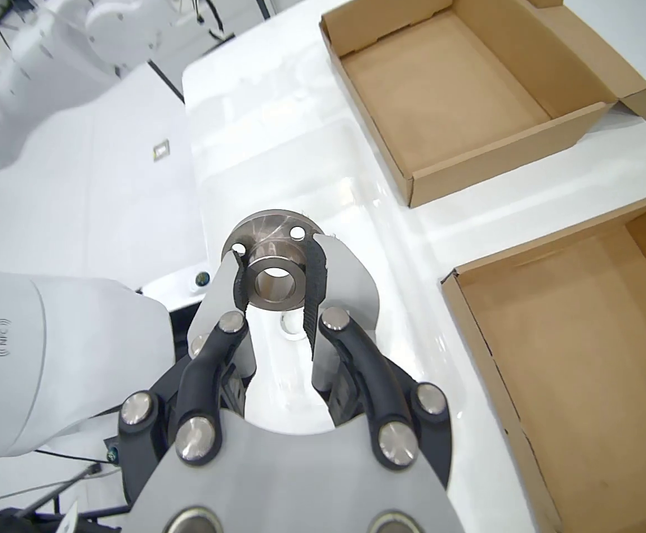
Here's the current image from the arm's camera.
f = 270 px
(1) Taking depth into account, what's the distance between point (504, 422) and point (226, 316)? In inches, please. Roughly is fine. Spell it out.
Solution: Eleven inches
(2) At what distance from the camera does point (226, 316) appear? In inches, please. Roughly is fine. Spell it out.
Solution: Three inches
(3) Which is more close to camera, point (489, 483) or point (28, 469)?
Solution: Point (489, 483)
(4) Next, the distance between point (28, 469) and point (63, 333). In inches, please. Roughly is fine. Spell it out.
Solution: Sixty-eight inches
(5) Of point (504, 422) and point (279, 0), is the latter farther from the camera?
Solution: Yes
(6) Is point (556, 421) less than 18 inches away from where the picture was taken?
Solution: Yes
(7) is point (63, 333) further away than 20 inches from cam
Solution: No
